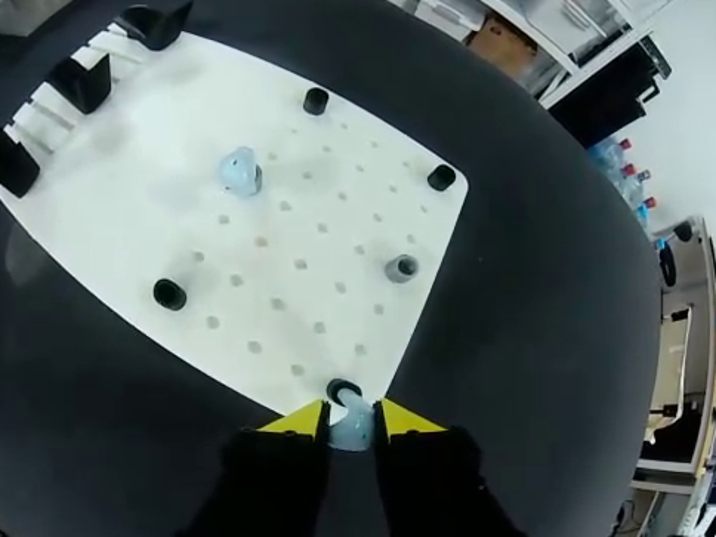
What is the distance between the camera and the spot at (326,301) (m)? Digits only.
0.133

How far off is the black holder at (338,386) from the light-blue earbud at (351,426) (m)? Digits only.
0.029

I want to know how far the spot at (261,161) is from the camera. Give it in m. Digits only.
0.139

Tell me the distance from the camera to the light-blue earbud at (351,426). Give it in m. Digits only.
0.090

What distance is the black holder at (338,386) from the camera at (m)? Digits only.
0.118

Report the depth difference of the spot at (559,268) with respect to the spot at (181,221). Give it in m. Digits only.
0.080

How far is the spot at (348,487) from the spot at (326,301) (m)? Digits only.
0.089

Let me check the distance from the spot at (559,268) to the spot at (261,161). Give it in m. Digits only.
0.212

